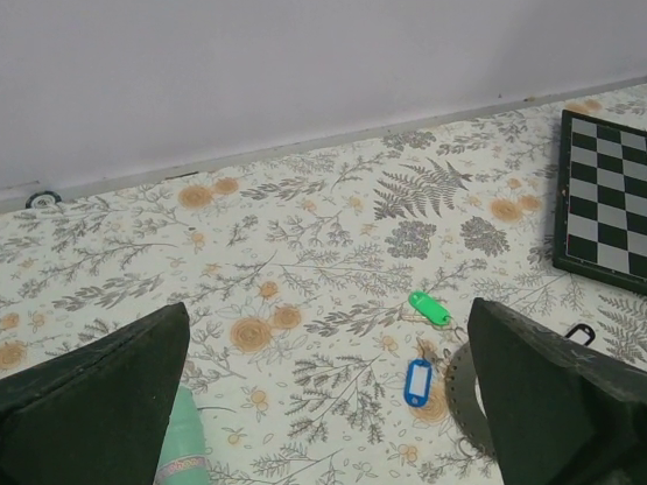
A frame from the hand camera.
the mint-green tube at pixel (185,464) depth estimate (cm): 38
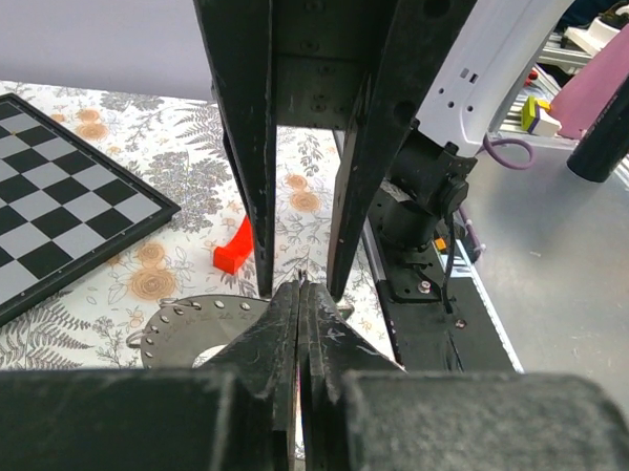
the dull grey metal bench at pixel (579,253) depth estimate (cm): 61
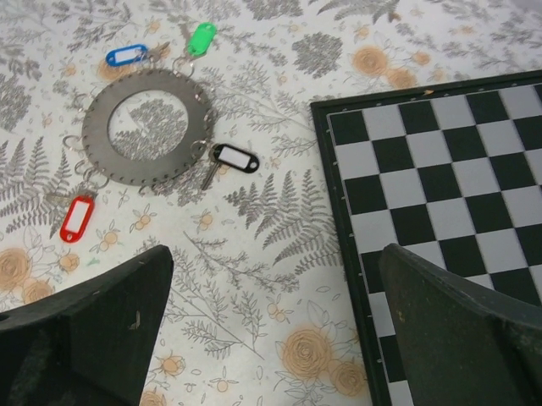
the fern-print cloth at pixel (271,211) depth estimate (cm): 36
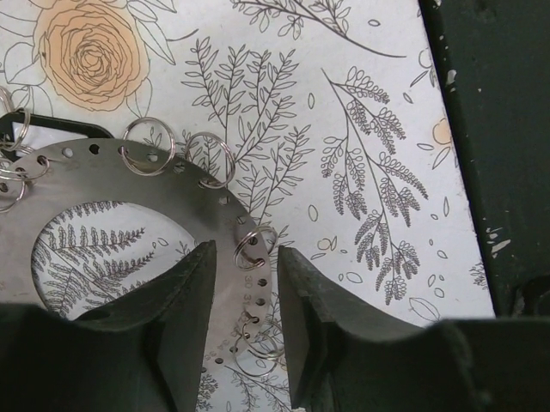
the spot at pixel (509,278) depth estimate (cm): 18
